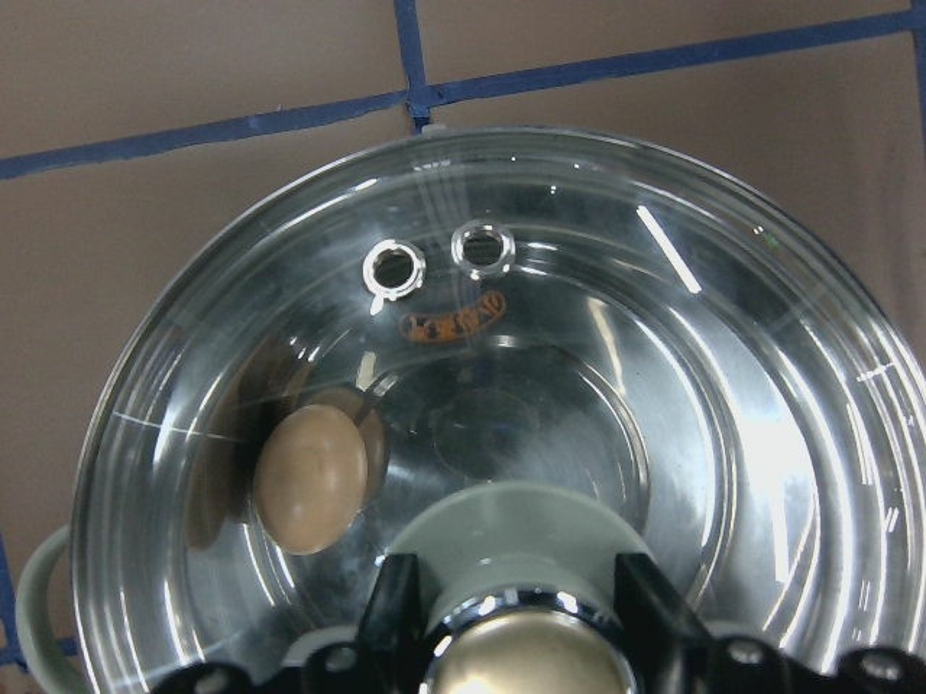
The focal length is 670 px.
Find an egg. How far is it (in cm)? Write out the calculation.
Position in the image: (307, 479)
Endpoints: (311, 405), (311, 554)
Span in the image = 554 - 405 = 149 px
Physical span: about 5.6 cm
Depth = focal length * physical span / span in the image = 670 * 5.6 / 149 = 25.2 cm
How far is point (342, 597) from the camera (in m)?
0.27
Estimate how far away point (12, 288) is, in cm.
31.9
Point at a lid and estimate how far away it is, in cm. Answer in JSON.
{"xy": [695, 333], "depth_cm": 23.7}
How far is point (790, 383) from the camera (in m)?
0.21
